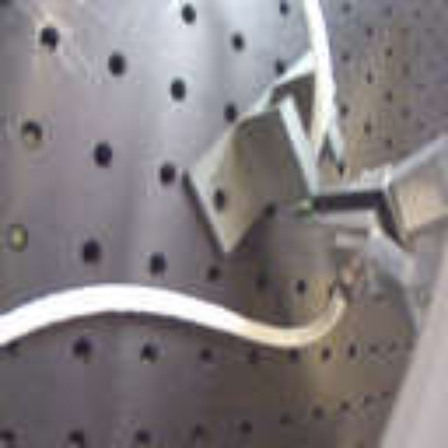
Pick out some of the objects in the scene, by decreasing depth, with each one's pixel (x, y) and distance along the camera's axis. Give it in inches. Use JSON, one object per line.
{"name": "gray metal angle bracket", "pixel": [267, 159], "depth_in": 5.3}
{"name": "white cable", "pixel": [316, 33], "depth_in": 4.8}
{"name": "white cable", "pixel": [103, 299], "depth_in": 4.3}

